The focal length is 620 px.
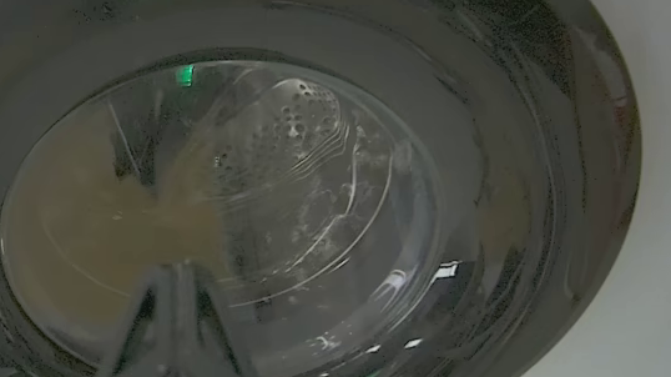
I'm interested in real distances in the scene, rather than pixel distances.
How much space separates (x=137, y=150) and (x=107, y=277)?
11.3 centimetres

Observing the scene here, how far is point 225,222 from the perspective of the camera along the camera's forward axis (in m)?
0.45

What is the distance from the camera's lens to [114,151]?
0.39 metres

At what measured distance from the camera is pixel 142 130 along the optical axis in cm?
38.6

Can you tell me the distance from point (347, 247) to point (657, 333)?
281mm

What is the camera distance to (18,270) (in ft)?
1.26

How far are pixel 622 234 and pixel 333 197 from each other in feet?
0.60

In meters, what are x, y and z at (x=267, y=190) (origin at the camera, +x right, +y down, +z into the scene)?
(-0.049, 0.001, 0.449)

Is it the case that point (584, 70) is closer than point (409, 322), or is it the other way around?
point (584, 70)

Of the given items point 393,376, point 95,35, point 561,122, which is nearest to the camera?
point 95,35

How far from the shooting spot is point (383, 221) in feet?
1.52

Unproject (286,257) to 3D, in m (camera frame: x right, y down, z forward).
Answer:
(-0.038, 0.053, 0.487)

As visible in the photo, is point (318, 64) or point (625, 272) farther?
point (625, 272)

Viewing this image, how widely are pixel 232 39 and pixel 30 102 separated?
0.11 meters

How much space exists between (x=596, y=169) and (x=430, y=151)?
0.307 ft

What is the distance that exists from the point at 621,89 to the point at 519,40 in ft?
0.28

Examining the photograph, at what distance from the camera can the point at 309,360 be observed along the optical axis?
0.52 meters

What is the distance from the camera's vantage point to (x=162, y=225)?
437 millimetres

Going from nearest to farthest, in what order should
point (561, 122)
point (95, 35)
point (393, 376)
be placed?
point (95, 35)
point (561, 122)
point (393, 376)

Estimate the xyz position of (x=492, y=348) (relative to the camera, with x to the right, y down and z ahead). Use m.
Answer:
(0.111, 0.118, 0.487)

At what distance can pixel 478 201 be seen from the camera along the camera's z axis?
1.390 feet

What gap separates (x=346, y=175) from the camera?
0.45m

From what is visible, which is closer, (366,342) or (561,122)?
(561,122)
